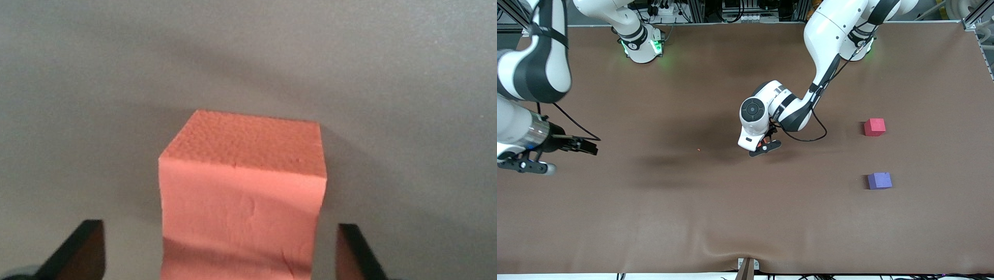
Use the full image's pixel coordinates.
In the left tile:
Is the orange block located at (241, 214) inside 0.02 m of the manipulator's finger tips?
no
